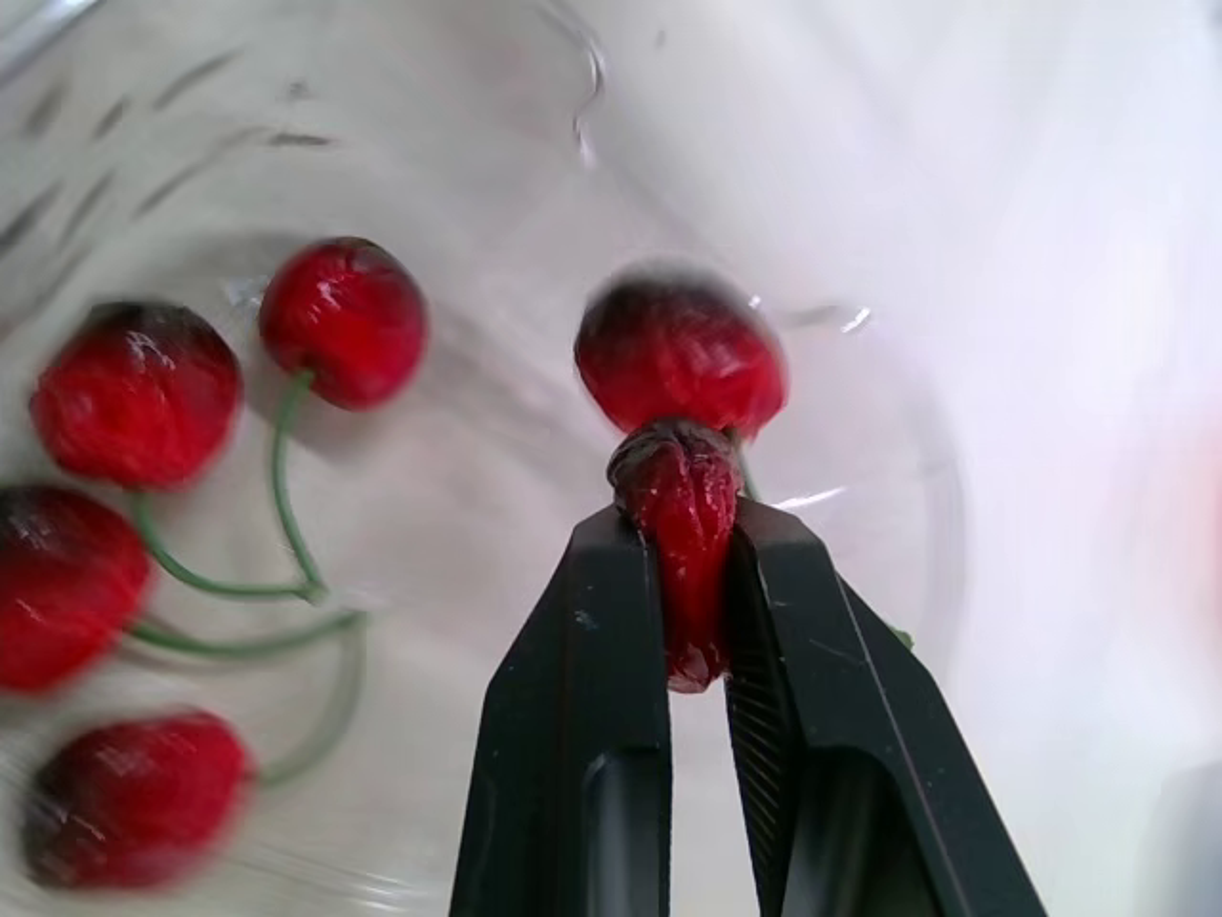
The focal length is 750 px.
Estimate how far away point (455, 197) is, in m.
0.17
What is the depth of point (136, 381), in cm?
11.1
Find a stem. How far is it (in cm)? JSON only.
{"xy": [281, 772], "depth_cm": 13.7}
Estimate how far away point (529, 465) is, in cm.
17.0
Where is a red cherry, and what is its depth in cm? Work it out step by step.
Pixel: (340, 316)
Edges: (287, 262), (406, 381)
Size in the image = √((406 - 287)² + (381 - 262)²) = 168 px
Real size ≈ 2.9 cm
Distance from the camera = focal length · real size / size in the image = 750 · 2.9 / 168 = 12.9 cm
